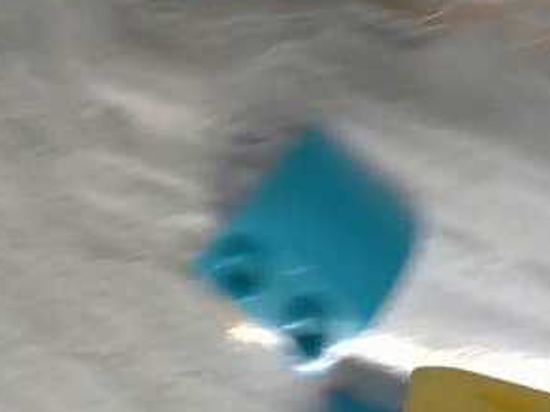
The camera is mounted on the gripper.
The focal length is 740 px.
front-most of the spot at 27,217, the small blue lego at 313,239:
the small blue lego at 313,239
the spot at 415,288 distance from lens:
0.164 m
point-to-point distance the spot at 242,95–the small blue lego at 313,239:
0.036 m
the spot at 242,95 observed depth:
0.155 m
